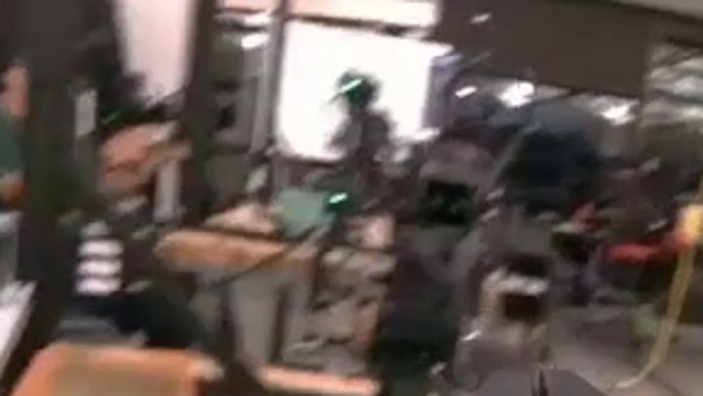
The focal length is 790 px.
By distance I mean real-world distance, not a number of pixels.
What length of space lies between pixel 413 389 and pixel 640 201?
342.6 cm

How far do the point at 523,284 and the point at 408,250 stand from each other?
0.105 m

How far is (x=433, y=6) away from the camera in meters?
4.439

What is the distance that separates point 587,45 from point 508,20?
1.497ft

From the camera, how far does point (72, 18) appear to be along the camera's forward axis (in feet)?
2.506

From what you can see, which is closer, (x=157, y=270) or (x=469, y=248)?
(x=469, y=248)

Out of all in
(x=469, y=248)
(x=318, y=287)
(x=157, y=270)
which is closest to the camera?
(x=469, y=248)

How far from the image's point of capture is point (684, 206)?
376.9 cm

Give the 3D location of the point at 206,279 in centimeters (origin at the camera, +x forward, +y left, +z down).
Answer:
(175.2, 30.2, 17.8)

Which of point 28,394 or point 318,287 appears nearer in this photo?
point 28,394

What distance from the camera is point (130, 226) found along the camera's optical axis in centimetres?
78.0

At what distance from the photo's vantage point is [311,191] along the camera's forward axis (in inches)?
78.78

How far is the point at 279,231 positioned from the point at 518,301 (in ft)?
4.324

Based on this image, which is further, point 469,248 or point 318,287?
point 318,287

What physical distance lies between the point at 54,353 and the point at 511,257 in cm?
39.6

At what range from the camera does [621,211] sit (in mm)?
3904

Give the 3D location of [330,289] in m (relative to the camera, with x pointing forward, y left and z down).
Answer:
(1.697, 0.039, 0.195)

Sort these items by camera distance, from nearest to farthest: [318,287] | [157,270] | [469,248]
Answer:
[469,248]
[157,270]
[318,287]

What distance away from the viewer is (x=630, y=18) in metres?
4.355

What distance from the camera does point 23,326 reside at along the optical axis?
30.67 inches

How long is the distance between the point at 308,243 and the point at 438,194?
116.6 cm

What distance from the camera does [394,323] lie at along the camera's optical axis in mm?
752

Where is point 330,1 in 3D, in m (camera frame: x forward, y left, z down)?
(4.486, 0.090, -1.054)
